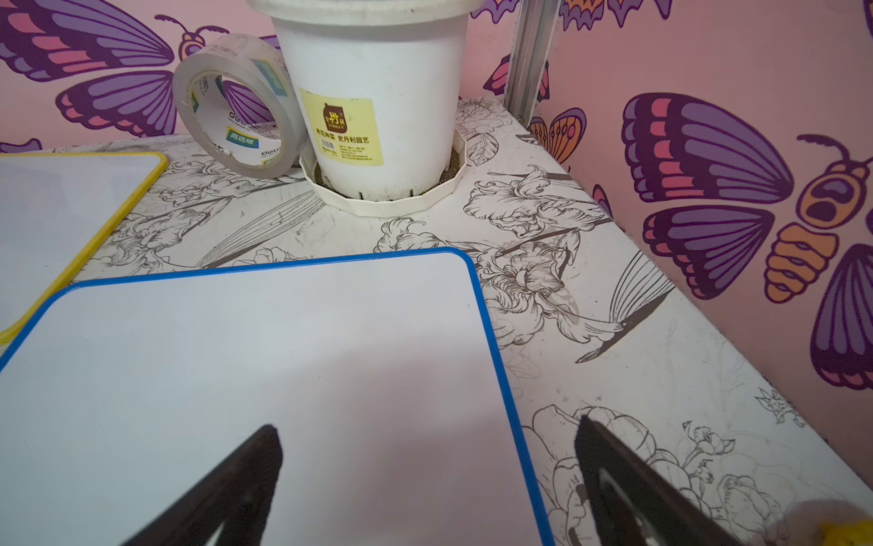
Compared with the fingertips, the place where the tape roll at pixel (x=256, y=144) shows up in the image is higher.
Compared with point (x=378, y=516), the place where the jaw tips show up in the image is higher.
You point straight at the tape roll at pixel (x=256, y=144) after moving 181mm left and 53mm up.
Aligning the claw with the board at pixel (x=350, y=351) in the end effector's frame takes 52mm left and 44mm down.
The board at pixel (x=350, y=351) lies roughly 113mm from the fingertips.
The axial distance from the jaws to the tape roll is 271mm.
